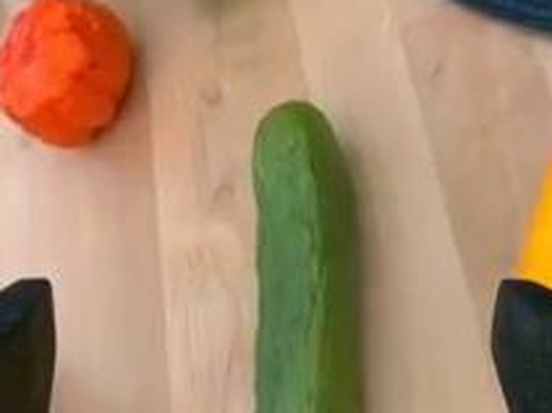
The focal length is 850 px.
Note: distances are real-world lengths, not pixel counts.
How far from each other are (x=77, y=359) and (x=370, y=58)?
0.20 meters

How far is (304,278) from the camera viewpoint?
0.30 m

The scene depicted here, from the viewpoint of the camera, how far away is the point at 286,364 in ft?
0.96

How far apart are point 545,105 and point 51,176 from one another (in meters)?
0.28

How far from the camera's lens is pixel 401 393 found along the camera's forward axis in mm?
300

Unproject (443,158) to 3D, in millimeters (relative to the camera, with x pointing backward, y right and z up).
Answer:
(-319, 61, 18)

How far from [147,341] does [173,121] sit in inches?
4.31

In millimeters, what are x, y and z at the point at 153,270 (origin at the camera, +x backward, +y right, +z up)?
(-395, -58, -30)

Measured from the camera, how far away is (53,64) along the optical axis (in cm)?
41.3

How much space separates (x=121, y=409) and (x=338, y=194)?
5.79 inches

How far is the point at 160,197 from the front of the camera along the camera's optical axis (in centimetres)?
40.9

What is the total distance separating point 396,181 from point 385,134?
0.02m

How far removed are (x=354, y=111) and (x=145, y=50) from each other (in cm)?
15.1

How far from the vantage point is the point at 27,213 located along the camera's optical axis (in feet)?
1.55

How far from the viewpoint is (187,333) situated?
1.214ft

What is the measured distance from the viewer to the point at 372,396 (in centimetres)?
30.6

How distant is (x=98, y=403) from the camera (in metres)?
0.39

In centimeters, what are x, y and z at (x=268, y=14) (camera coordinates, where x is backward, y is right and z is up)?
(-40.2, -0.5, 9.1)
